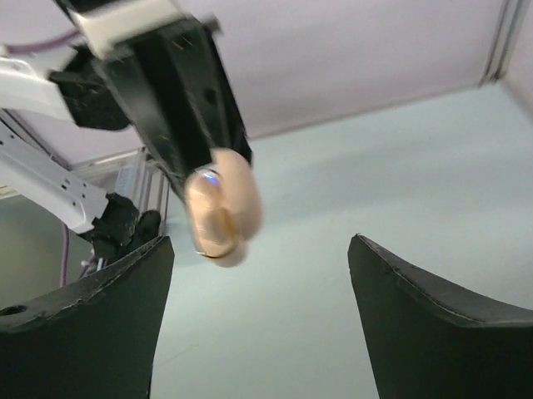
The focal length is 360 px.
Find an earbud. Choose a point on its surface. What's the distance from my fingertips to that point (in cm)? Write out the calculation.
Where the fingertips would meet: pixel (260, 242), depth: about 14.9 cm
Earbud: pixel (223, 201), depth: about 17.3 cm
Ahead = object depth - fingertip depth = 17.3 - 14.9 = 2.4 cm
Right of the fingertips: about -1.8 cm
Down from the fingertips: about -1.7 cm
Distance = sqrt(ahead^2 + right^2 + down^2) = sqrt(2.4^2 + (-1.8)^2 + (-1.7)^2) = 3.4 cm
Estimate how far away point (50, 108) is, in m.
0.336
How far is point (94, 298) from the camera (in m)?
0.081
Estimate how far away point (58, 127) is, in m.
0.812
